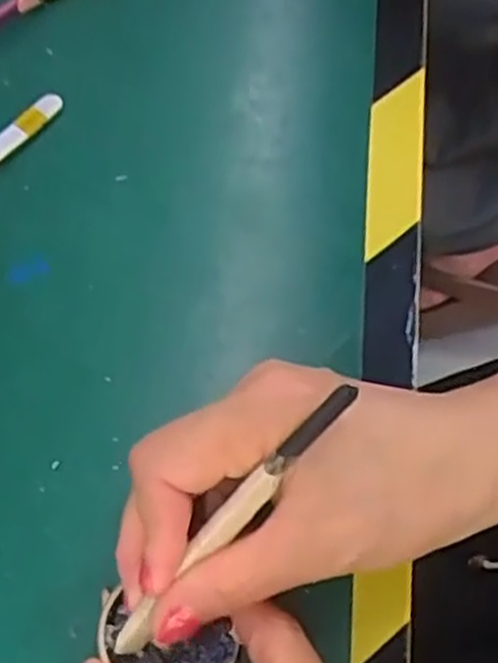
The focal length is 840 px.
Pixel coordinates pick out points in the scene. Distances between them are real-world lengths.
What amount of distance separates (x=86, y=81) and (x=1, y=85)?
1.42 inches

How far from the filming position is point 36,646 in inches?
10.15

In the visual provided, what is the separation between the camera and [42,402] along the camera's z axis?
29.9cm

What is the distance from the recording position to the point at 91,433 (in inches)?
11.52

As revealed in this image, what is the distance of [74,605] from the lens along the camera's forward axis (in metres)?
0.26

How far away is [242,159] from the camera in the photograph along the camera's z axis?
0.35m

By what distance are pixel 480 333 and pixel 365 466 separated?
3.069ft

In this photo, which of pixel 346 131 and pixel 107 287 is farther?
pixel 346 131

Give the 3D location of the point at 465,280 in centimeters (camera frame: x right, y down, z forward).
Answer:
(27.0, -6.1, 108.6)

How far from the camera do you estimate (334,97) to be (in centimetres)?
36.7

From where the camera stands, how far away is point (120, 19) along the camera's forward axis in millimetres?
380

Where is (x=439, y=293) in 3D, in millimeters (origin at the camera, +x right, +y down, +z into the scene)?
(240, -45, 1096)

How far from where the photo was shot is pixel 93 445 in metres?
0.29

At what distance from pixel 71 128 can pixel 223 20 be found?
8.8 centimetres

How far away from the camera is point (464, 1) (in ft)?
2.71

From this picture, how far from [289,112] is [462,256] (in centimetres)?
74.6

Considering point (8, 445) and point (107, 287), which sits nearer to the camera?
point (8, 445)

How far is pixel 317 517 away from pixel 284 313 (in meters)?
0.11

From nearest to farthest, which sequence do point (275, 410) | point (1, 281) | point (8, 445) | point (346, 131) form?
point (275, 410)
point (8, 445)
point (1, 281)
point (346, 131)

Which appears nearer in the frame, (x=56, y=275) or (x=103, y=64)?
(x=56, y=275)

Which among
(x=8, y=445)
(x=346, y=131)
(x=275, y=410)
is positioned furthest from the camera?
(x=346, y=131)

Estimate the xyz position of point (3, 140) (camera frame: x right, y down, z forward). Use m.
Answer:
(-0.100, -0.077, 0.345)

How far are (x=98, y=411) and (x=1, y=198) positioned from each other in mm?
102
